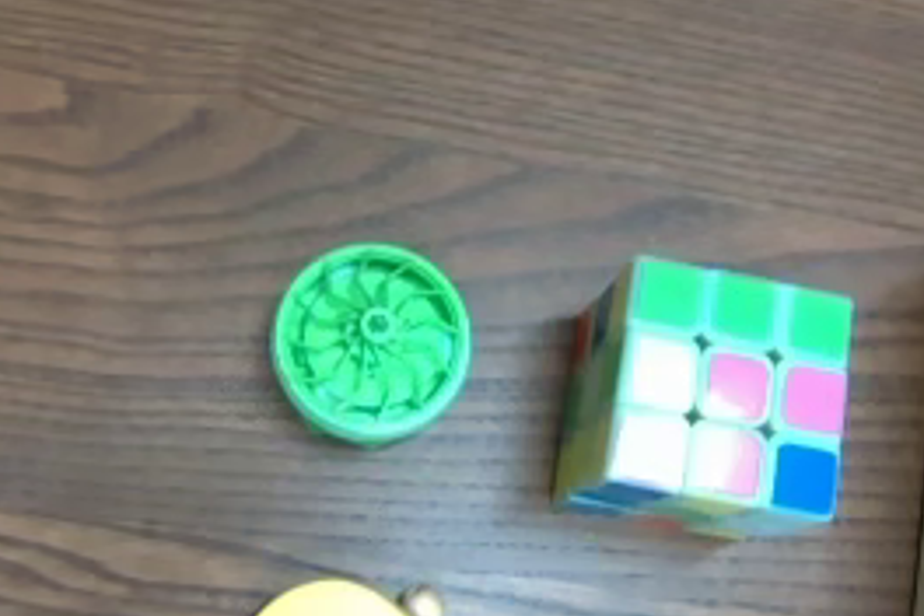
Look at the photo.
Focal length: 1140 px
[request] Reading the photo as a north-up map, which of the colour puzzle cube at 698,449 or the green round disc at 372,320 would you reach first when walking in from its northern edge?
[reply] the green round disc
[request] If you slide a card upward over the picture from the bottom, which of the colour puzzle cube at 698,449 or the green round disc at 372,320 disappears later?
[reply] the green round disc
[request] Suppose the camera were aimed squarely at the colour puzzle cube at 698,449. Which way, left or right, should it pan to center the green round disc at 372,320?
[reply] left
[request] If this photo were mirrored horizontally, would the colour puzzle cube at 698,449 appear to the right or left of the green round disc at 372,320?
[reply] left
